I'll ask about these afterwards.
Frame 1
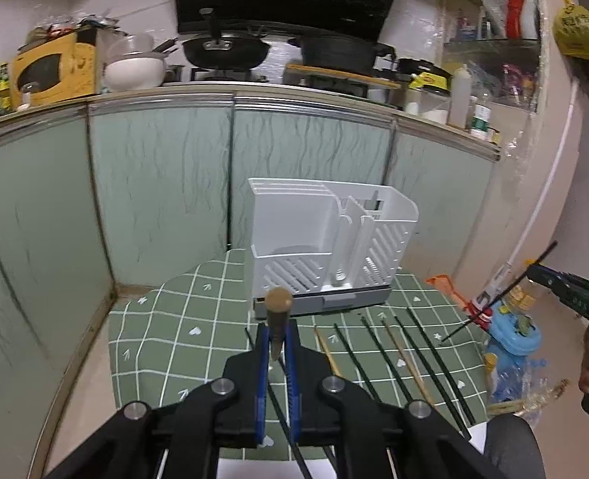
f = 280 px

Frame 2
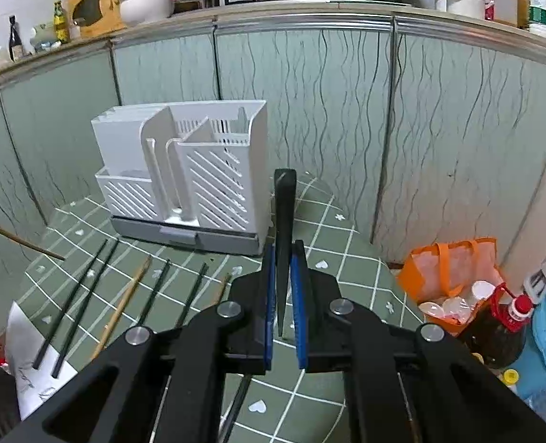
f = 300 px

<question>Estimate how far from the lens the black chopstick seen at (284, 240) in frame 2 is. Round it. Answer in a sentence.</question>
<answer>From the look of it, the black chopstick seen at (284, 240) in frame 2 is 11 centimeters from the camera.</answer>
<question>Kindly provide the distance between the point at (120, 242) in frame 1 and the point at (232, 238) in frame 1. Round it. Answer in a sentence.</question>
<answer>The direct distance between the point at (120, 242) in frame 1 and the point at (232, 238) in frame 1 works out to 40 centimeters.</answer>
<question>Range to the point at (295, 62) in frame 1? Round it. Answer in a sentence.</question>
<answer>The z-distance from the camera to the point at (295, 62) in frame 1 is 110 centimeters.</answer>
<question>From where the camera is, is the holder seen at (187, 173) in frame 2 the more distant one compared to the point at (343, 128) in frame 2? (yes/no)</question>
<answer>No.</answer>
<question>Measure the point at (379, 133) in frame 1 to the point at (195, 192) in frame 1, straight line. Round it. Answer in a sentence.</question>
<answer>A straight line from the point at (379, 133) in frame 1 to the point at (195, 192) in frame 1 would be 56 centimeters long.</answer>
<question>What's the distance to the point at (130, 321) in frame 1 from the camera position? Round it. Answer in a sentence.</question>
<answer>The point at (130, 321) in frame 1 is at a depth of 34 centimeters.</answer>
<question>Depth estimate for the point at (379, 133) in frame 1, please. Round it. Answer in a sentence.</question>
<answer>Looking through the camera, the point at (379, 133) in frame 1 is about 74 centimeters away.</answer>
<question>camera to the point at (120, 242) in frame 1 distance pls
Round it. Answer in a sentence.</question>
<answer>The range from the camera to the point at (120, 242) in frame 1 is 82 centimeters.</answer>
